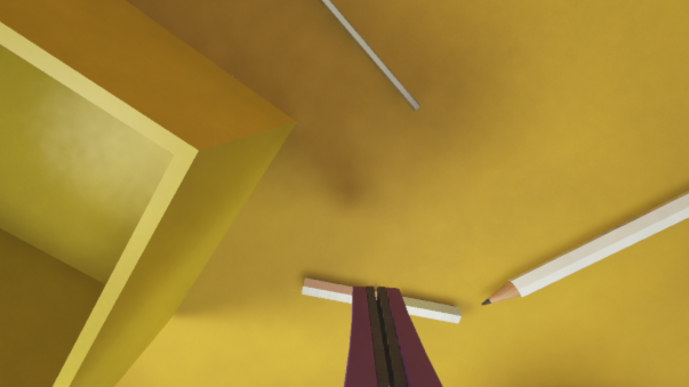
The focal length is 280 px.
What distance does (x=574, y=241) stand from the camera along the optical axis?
0.12 metres

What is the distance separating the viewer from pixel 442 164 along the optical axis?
0.11 m

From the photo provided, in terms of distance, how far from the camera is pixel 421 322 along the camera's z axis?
13.6cm

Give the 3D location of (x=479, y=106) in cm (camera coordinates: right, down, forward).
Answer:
(5.0, -3.3, 10.7)

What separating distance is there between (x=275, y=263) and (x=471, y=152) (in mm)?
95

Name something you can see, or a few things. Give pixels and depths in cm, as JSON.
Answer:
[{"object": "pencil", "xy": [603, 244], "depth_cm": 11.6}, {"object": "bin", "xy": [96, 186], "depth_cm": 11.4}]

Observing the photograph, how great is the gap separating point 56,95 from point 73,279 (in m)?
0.08

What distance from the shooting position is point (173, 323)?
0.450 feet

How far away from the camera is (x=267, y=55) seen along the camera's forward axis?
10.3cm

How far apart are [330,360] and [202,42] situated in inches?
5.95

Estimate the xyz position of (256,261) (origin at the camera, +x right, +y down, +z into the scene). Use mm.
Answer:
(-40, 31, 127)

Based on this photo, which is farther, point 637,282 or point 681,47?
point 637,282

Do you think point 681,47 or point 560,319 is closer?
point 681,47

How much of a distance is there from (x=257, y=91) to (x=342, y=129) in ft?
0.11

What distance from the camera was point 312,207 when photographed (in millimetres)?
119

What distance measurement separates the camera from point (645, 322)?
0.14m

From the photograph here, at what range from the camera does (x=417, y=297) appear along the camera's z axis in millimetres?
132
